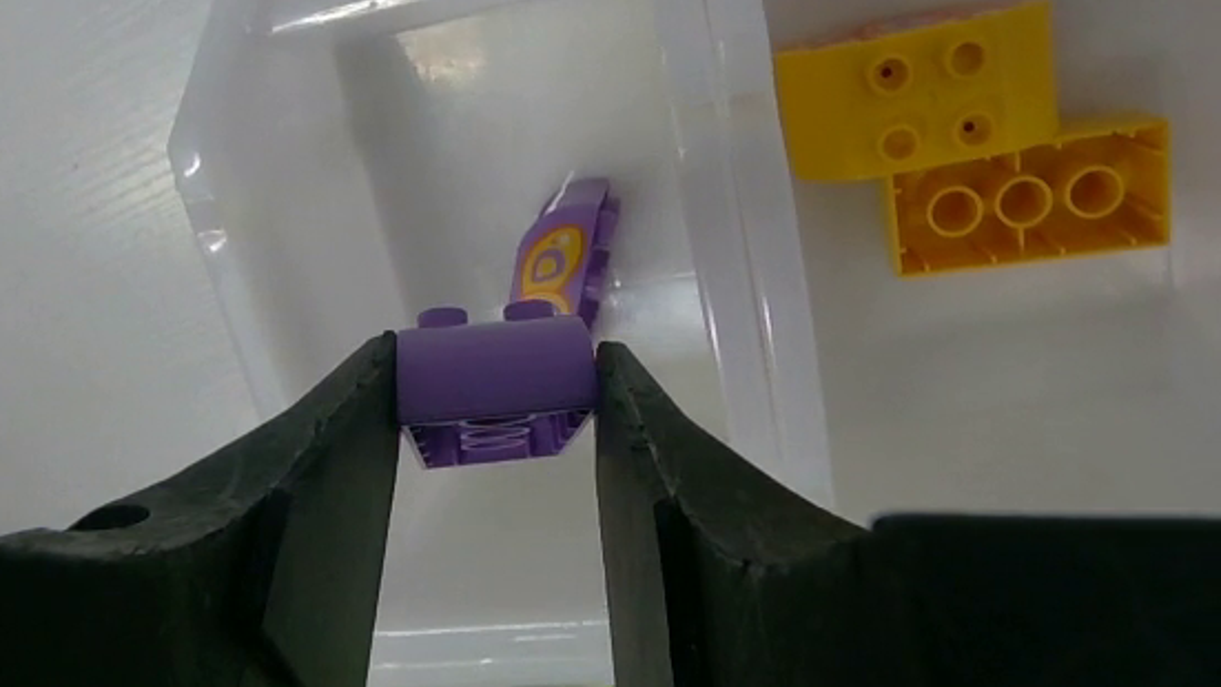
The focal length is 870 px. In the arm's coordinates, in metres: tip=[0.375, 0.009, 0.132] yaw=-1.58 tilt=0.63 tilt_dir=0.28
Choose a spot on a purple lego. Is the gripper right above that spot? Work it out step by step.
Purple lego: at (490, 391)
Spot straight below the gripper: (498, 362)
Gap right in the picture ≈ 0.001 m
Gap up in the picture ≈ 0.000 m
Picture right, in the arm's axes = (cos(yaw), sin(yaw)) = (cos(-1.58), sin(-1.58)) = (-0.009, -1.000)
Picture up, in the arm's axes = (-sin(yaw), cos(yaw)) = (1.000, -0.009)
Move = gap right × picture right + gap up × picture up = 0.001 × (-0.009, -1.000) + 0.000 × (1.000, -0.009) = (0.000, -0.001) m
New position = tip + move = (0.375, 0.009) + (0.000, -0.001) = (0.375, 0.008) m
Distance to move = √(0.000² + (-0.001)²) = 0.001 m
Lined up (within 0.02 m)? 0.001 < 0.02, so yes
